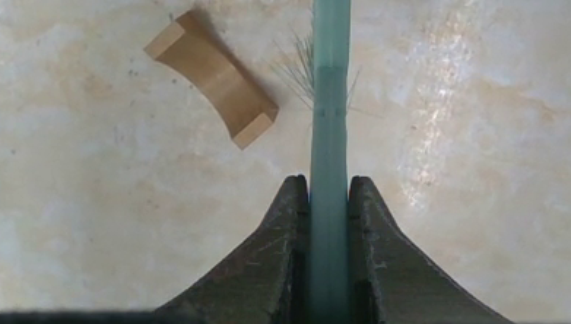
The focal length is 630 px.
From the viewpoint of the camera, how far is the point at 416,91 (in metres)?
0.352

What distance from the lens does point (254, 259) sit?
0.103 meters

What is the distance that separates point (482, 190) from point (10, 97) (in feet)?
0.930

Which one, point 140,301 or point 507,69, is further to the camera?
point 140,301

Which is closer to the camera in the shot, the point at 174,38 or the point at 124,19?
the point at 174,38

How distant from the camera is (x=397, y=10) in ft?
1.098

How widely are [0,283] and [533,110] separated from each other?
0.355m

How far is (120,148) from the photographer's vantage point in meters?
0.389

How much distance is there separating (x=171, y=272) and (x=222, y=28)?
16.4cm

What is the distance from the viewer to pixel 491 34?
33.3cm

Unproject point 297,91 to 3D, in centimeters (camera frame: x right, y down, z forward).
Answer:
(0.8, -4.1, 36.0)

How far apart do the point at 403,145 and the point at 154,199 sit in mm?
156

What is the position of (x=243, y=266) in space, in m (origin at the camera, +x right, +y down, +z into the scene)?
(-0.006, 0.016, 0.101)

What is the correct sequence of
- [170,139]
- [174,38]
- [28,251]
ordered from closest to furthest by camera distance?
[174,38] < [170,139] < [28,251]

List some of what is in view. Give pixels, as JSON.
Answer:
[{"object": "grey-green hand brush", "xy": [329, 12]}]

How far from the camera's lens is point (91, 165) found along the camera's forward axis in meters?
0.396

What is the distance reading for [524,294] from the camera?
39.6 cm

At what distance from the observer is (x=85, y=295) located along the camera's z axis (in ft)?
1.432
